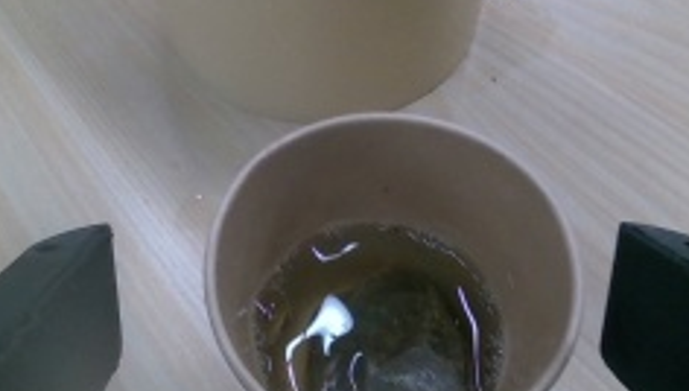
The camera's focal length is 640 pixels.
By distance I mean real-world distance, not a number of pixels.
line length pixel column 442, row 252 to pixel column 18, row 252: 0.147 meters.
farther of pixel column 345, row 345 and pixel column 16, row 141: Pixel column 16, row 141.
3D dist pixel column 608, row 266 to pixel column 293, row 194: 0.122 meters.
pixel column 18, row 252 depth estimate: 0.214 meters.
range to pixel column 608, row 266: 0.216 meters.
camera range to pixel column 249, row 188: 0.138 meters.
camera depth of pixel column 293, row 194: 0.151 meters.
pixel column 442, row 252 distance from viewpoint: 0.165 meters.
